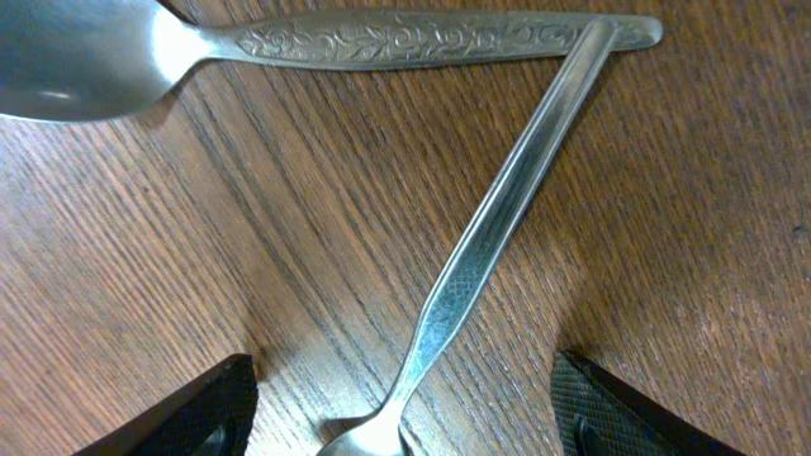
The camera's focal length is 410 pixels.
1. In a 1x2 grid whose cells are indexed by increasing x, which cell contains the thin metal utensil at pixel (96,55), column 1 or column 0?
Column 0
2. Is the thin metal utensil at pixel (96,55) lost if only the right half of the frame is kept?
Yes
